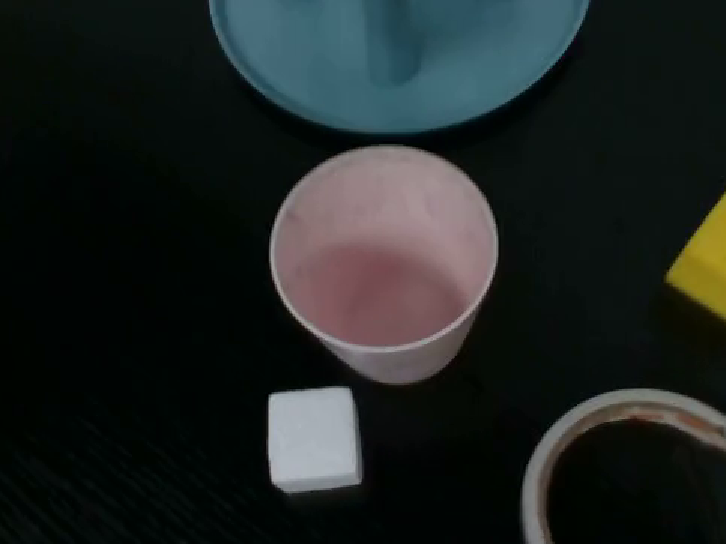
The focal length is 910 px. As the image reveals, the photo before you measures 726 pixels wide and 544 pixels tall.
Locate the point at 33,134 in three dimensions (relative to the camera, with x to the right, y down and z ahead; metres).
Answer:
(-0.165, -0.069, 0.456)

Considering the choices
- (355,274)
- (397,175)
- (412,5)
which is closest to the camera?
(397,175)

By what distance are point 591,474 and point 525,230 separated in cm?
11.2

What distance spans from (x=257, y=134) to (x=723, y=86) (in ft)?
0.740

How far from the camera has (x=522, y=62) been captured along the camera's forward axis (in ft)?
1.465

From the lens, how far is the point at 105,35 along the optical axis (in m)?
0.478

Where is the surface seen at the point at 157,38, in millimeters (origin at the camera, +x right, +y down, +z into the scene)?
(-108, -123, 475)

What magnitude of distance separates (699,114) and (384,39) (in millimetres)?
153

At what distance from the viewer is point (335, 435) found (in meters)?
0.357

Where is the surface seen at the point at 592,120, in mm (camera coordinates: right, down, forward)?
(110, -72, 434)

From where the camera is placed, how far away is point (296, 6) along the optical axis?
0.473 m

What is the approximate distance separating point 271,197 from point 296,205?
0.101m

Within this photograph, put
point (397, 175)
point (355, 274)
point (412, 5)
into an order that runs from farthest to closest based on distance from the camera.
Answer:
point (412, 5) → point (355, 274) → point (397, 175)

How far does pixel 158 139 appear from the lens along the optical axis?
1.475 feet

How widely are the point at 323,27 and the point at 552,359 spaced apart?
0.681ft

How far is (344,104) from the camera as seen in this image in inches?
17.58

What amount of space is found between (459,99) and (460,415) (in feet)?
0.512

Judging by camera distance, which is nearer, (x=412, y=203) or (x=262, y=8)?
(x=412, y=203)

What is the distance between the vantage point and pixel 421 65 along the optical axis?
0.453 meters

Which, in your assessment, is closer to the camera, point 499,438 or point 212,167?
point 499,438

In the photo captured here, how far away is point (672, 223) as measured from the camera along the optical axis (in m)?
0.410

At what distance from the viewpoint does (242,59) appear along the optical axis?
459 mm

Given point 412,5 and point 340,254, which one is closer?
point 340,254
